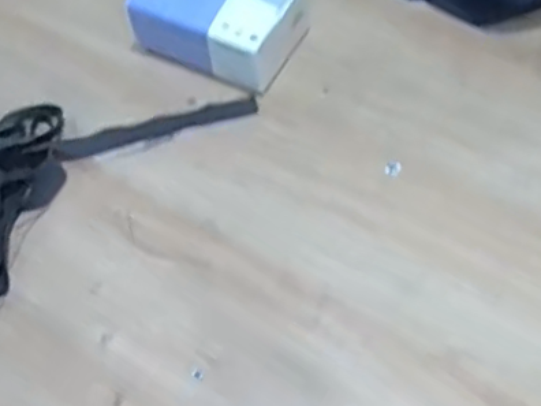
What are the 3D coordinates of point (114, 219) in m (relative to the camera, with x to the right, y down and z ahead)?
(-0.111, 0.011, 0.580)

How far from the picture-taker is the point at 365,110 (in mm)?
621

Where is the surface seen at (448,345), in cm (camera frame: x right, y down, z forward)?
(11.2, 8.9, 51.8)

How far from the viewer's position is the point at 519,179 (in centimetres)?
58.2

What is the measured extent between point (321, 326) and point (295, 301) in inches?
0.95

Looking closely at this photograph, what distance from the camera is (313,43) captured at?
659 mm

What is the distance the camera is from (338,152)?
601mm

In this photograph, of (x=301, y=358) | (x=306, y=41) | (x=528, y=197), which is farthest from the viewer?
(x=306, y=41)

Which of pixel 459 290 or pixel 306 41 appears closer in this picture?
pixel 459 290

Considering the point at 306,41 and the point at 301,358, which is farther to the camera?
the point at 306,41

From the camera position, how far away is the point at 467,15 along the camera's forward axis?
0.663 metres

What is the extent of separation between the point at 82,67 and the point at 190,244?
188mm

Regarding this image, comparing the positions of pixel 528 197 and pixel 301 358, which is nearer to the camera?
pixel 301 358

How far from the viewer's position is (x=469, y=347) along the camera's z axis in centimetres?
51.8

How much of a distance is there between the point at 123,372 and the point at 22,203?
0.493 ft

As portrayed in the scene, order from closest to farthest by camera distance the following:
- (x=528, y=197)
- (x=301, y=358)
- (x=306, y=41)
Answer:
(x=301, y=358), (x=528, y=197), (x=306, y=41)

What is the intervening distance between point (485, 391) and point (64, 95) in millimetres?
381

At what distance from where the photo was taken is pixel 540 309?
531mm

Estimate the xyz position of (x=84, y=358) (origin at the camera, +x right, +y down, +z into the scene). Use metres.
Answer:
(-0.118, 0.098, 0.522)

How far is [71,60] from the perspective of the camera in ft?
2.141

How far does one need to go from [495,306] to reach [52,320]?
289mm

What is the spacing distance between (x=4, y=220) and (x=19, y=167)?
39mm

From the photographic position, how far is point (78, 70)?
25.62 inches
